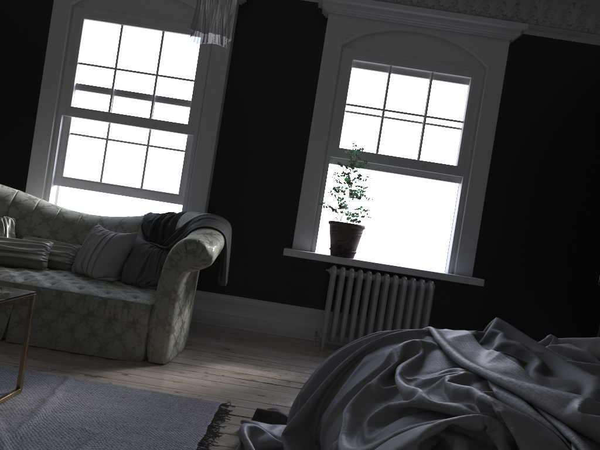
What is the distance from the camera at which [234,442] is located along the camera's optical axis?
266 cm

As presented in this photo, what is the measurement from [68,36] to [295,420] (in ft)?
15.3

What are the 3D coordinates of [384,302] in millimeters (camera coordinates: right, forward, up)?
(817, 5010, -643)

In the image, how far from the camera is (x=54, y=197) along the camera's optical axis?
569 centimetres

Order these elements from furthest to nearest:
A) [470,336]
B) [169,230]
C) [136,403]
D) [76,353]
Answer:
[169,230] → [76,353] → [136,403] → [470,336]

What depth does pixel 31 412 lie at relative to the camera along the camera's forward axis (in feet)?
8.58

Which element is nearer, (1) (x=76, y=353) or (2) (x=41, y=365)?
(2) (x=41, y=365)

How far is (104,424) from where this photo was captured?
2.61 metres

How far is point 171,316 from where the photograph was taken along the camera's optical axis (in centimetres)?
375

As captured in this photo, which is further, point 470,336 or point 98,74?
point 98,74

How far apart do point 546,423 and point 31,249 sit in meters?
4.09

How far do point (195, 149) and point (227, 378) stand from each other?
2.55 metres

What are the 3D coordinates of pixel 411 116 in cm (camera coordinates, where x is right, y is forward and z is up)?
(114, 529, 121)

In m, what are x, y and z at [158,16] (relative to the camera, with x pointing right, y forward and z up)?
(-1.44, 5.30, 2.23)

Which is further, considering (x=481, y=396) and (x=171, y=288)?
(x=171, y=288)

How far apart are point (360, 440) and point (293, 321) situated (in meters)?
3.58

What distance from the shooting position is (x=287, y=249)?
5.11m

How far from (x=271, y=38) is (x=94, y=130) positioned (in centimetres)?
207

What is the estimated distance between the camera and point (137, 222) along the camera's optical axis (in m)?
4.77

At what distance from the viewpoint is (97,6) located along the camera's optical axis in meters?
5.31

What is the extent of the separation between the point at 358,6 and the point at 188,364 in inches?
148

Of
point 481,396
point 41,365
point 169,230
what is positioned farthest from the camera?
point 169,230

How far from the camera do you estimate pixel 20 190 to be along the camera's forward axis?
17.8ft
